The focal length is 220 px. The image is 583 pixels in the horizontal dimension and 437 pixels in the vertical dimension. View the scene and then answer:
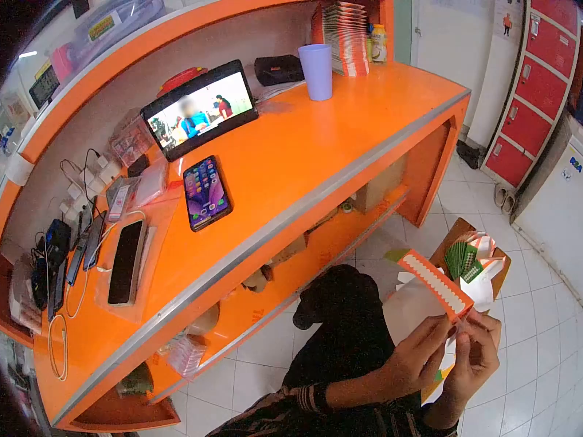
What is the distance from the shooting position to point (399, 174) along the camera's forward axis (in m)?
1.010

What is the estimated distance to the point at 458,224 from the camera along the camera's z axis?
0.660 metres

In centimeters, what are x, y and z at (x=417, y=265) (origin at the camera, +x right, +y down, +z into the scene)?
(20.5, 7.7, 32.0)

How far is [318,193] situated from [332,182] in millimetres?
33

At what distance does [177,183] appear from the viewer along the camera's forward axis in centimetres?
41.9

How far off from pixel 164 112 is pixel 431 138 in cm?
108.0

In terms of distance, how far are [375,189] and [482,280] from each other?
663 millimetres

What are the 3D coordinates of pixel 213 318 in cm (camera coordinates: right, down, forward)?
(-34.5, 42.5, 85.9)

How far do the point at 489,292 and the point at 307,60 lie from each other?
2.764 feet

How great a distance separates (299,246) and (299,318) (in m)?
0.349

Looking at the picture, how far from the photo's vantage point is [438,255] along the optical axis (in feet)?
2.069

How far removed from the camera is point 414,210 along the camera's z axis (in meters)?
1.111

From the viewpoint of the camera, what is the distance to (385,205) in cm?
107.2

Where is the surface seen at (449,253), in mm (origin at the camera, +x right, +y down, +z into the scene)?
(494, 107, 572)

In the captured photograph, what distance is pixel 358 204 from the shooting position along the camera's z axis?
1061mm

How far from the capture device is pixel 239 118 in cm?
49.3

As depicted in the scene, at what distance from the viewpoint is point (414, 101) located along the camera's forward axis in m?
0.978

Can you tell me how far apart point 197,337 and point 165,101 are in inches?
35.59
